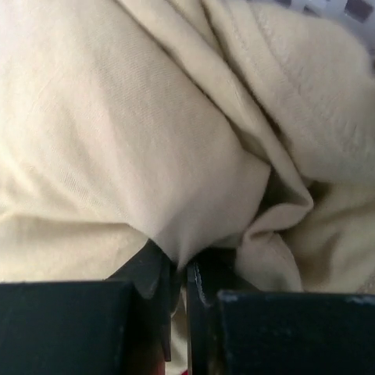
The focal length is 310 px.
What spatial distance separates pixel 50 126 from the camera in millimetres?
112

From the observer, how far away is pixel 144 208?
10.1cm

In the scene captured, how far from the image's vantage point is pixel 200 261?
0.09 m

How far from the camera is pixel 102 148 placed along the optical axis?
10.4cm

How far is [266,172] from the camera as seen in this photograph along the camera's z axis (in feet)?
0.34

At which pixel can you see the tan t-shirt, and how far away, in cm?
(82, 141), 10.8 cm

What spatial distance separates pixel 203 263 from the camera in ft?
0.30

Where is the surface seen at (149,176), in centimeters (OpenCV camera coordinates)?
(-1.2, -0.3, 9.9)

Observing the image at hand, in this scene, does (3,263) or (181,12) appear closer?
(181,12)

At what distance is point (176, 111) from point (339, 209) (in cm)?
6.6

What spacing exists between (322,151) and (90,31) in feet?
0.27

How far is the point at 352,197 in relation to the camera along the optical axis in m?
0.11

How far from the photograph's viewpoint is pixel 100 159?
0.11 metres

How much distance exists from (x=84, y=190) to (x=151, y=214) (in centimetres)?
3.1

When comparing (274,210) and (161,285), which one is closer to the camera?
(161,285)

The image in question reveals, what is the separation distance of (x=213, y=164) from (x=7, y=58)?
9.3 centimetres

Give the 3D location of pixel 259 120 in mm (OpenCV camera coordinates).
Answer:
(23, -21, 97)

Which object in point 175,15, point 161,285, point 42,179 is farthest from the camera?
point 42,179
